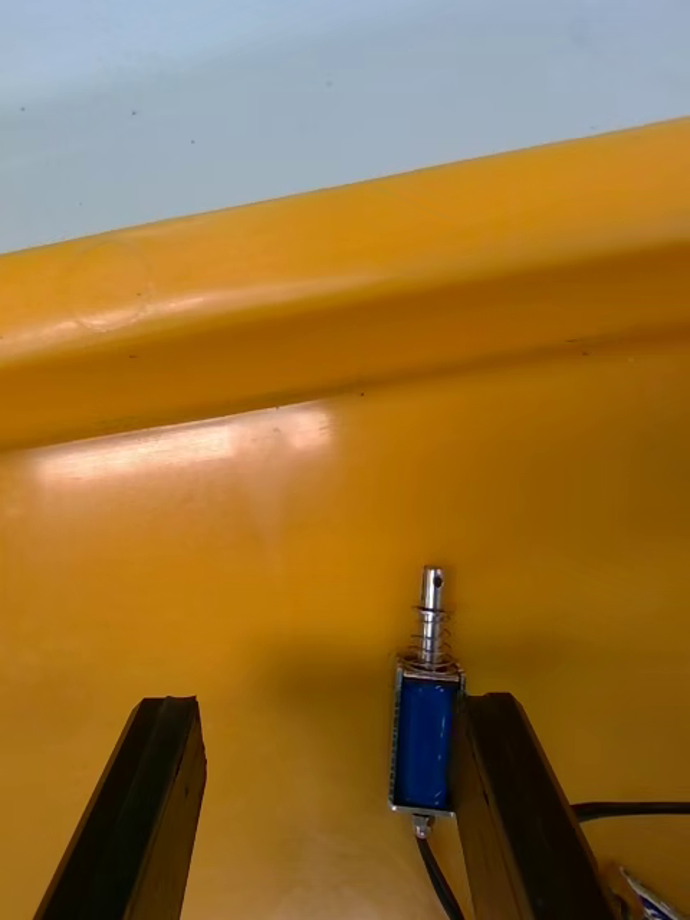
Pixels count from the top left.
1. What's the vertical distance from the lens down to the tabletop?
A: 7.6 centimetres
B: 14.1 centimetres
B
